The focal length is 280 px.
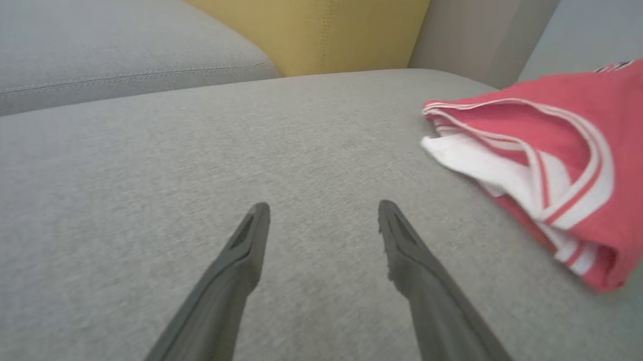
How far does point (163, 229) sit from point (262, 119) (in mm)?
131

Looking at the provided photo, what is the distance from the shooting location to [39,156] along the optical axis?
16.3cm

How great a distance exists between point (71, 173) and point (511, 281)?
0.831 feet

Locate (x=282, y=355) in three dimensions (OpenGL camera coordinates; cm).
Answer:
(-1.5, -6.6, -10.2)

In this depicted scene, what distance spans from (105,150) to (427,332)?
8.11 inches

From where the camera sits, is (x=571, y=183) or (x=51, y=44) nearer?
(x=571, y=183)

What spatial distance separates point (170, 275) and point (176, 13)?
2.167ft

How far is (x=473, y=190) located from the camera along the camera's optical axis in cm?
21.0

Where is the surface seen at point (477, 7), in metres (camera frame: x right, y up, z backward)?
(0.317, 0.352, -0.554)

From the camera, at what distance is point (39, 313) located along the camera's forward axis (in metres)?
0.096

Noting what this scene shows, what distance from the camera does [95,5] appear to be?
49.8 centimetres

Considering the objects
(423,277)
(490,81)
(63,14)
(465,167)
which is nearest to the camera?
(423,277)

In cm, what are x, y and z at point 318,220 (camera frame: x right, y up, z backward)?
(-0.2, -2.2, -15.5)

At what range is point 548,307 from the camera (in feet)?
0.448

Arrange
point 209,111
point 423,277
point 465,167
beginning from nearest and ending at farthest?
point 423,277 < point 465,167 < point 209,111

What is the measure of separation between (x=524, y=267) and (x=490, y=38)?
1.870 ft

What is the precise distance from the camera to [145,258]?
0.394 ft

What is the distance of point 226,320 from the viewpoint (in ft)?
0.219

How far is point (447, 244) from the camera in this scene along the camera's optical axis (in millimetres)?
159

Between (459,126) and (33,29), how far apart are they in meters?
0.583

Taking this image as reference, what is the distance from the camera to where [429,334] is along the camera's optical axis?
2.56 inches

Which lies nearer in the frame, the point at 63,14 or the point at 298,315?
the point at 298,315

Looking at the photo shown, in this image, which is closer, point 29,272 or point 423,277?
point 423,277
